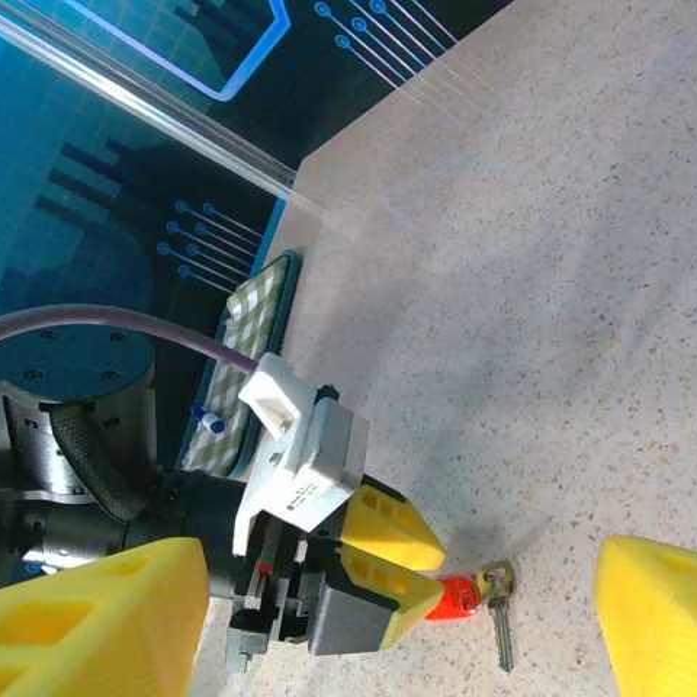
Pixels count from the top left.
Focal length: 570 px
**From the viewpoint of someone looking out from the camera, is the key at (497, 577) on their left or right? Return JSON.**
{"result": "right"}

**To line up the gripper with the key at (497, 577), which way, left or right, should the key at (497, 577) be moved in the camera's view? Return JSON.**
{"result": "left"}

